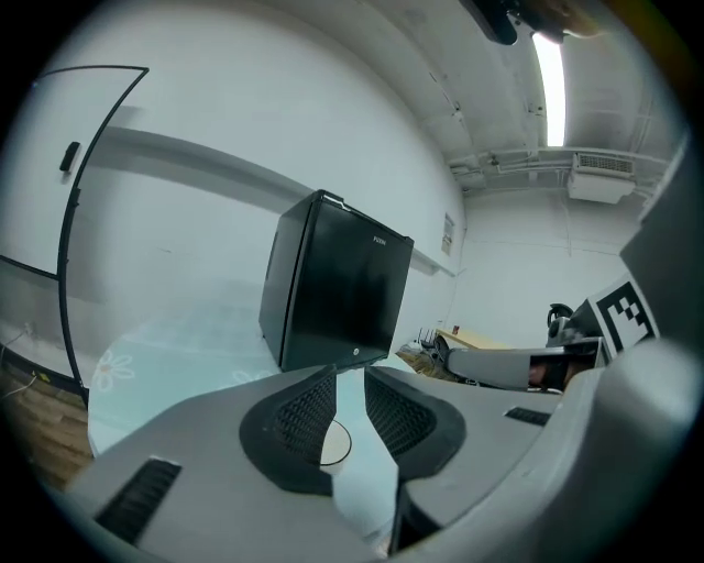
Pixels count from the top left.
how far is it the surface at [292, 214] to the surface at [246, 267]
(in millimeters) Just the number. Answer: 518
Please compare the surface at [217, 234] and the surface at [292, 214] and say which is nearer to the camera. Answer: surface at [292, 214]
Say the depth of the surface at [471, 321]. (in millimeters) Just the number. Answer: 2209
